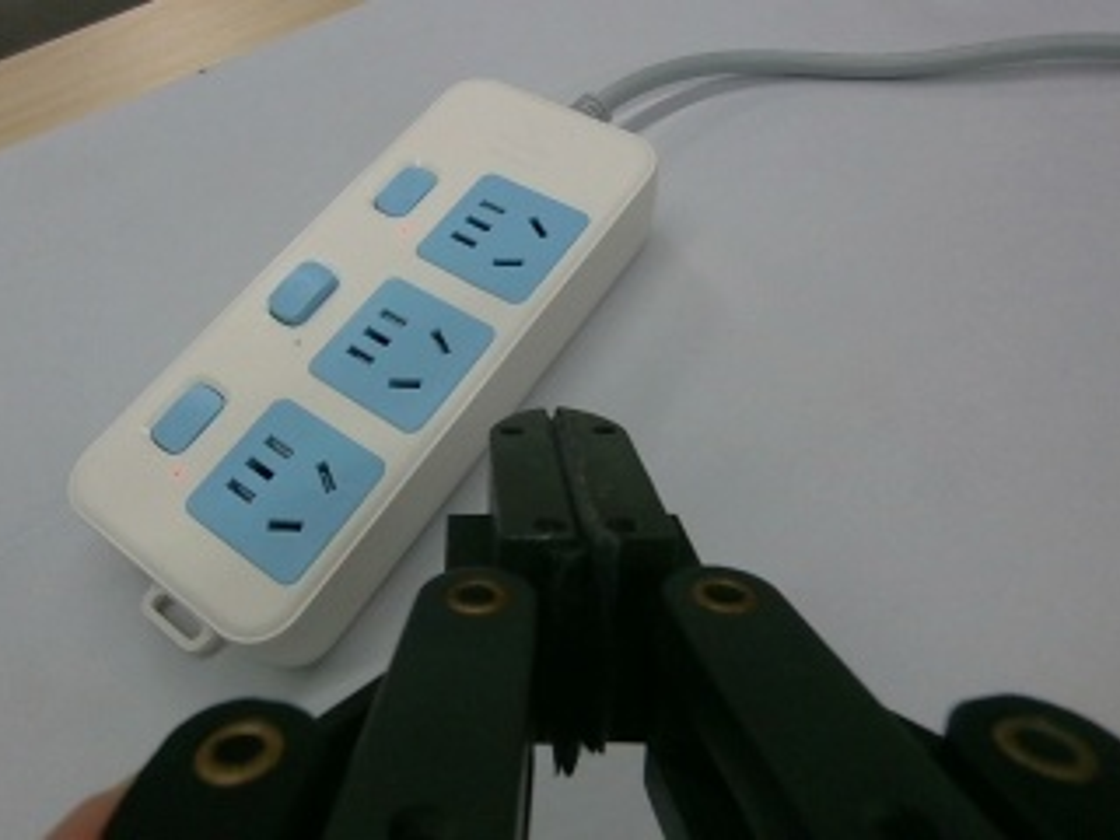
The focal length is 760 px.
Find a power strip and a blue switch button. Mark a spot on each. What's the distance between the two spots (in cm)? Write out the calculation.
Power strip: at (274, 467), depth ≈ 17.1 cm
Blue switch button: at (194, 411), depth ≈ 18.0 cm
Offset in the image plane ≈ 2.5 cm
Depth offset = 18.0 - 17.1 = 0.9 cm
Distance = √(offset in the image plane² + depth offset²) = √(2.5² + 0.9²) = 2.7 cm
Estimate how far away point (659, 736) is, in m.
0.08
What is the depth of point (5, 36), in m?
1.73
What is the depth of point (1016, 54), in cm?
25.0
